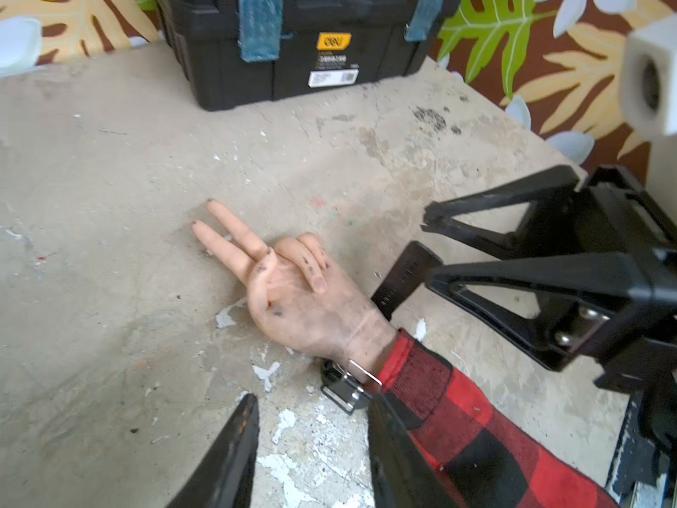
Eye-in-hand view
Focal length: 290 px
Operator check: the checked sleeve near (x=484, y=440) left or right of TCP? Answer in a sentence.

To reach the checked sleeve near (x=484, y=440), the hand has to go right.

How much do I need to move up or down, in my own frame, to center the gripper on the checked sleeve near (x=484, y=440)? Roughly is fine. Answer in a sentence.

In the tool frame, the up-or-down offset from the tool line to the checked sleeve near (x=484, y=440) is 92 millimeters down.

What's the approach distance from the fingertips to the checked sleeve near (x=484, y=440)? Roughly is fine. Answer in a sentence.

The gripper's remaining advance to be level with the checked sleeve near (x=484, y=440) is 46 millimeters.

